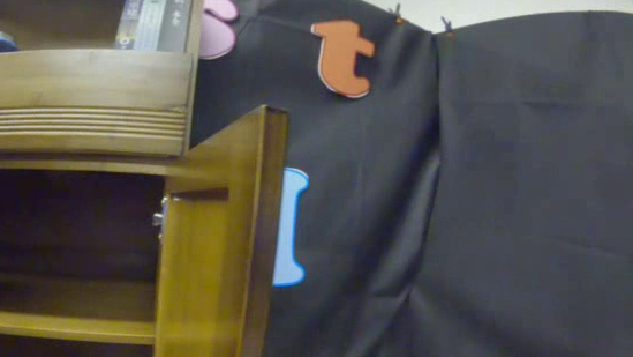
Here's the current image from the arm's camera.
### How far is the wooden double-door shoe cabinet near (15, 136) from me, looking through this camera?
(A) 0.284 m
(B) 0.192 m
(C) 0.130 m
A

### How far is the spot at pixel (374, 32) from me, looking through this camera?
(A) 2.201 m
(B) 1.056 m
B

### How far is the spot at pixel (398, 16) from me, looking through this camera?
(A) 1.113 m
(B) 0.538 m
(C) 2.303 m
A

### How far is the spot at pixel (27, 315) from me, looking through this camera?
(A) 0.308 m
(B) 0.140 m
A

### How far is the spot at pixel (230, 62) from me, looking through this camera?
(A) 0.852 m
(B) 0.446 m
(C) 0.233 m
(D) 1.631 m
A

